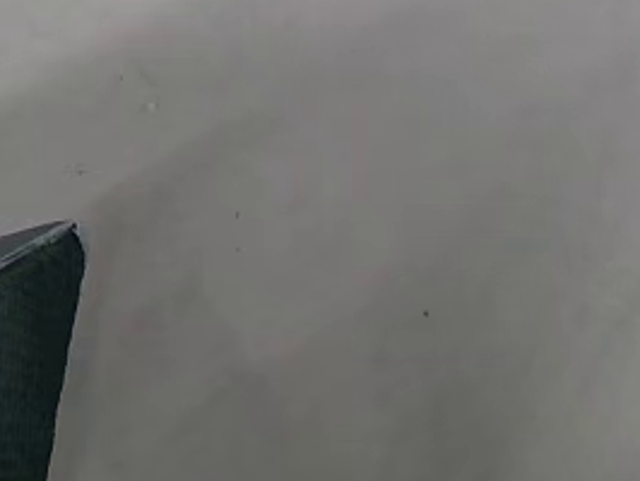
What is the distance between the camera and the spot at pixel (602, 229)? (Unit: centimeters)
11 centimeters.
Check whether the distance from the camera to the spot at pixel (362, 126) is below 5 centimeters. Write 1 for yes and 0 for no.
0
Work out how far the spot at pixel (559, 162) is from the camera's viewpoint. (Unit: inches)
The depth is 5 inches.
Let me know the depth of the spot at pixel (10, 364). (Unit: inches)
It's about 3 inches away.
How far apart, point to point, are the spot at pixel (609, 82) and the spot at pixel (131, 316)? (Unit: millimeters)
Just about 67 millimeters.
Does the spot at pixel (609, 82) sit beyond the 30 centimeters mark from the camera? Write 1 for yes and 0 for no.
0
